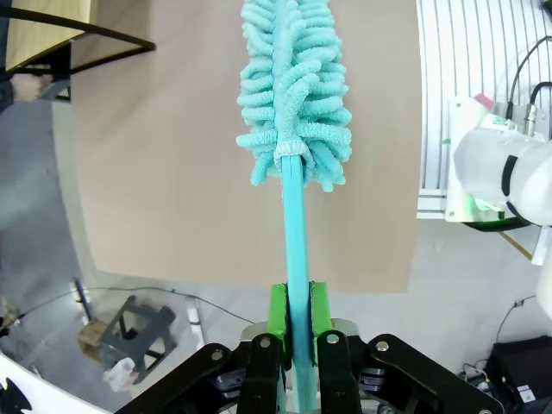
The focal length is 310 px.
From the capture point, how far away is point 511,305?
1.31 meters

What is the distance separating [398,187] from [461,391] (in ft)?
1.25

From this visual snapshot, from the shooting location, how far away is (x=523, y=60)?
41.9 cm

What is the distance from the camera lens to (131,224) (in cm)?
51.7

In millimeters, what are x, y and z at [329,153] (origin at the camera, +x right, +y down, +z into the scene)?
(25, -29, 150)

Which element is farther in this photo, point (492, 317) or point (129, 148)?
point (492, 317)

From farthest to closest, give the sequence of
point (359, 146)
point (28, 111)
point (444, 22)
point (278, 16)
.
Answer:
point (28, 111), point (444, 22), point (359, 146), point (278, 16)

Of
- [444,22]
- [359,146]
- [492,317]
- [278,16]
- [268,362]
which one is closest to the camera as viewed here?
[268,362]

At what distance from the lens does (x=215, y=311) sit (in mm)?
1620

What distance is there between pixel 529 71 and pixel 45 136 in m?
2.20

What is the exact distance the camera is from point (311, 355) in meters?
0.13

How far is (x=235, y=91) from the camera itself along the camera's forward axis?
0.42 meters

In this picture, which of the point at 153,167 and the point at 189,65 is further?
the point at 153,167

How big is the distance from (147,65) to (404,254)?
49.7 centimetres

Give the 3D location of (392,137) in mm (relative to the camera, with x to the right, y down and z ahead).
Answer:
(155, -104, 404)

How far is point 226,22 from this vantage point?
0.39 metres

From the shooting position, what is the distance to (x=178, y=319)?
169.2 cm

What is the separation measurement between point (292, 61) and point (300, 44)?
0.039 ft

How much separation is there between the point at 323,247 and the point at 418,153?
196mm

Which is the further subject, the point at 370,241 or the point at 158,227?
the point at 158,227

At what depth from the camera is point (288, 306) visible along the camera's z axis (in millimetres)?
135

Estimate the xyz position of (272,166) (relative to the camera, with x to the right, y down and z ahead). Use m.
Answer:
(-0.003, -0.024, 0.160)

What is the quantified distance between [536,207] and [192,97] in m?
0.50
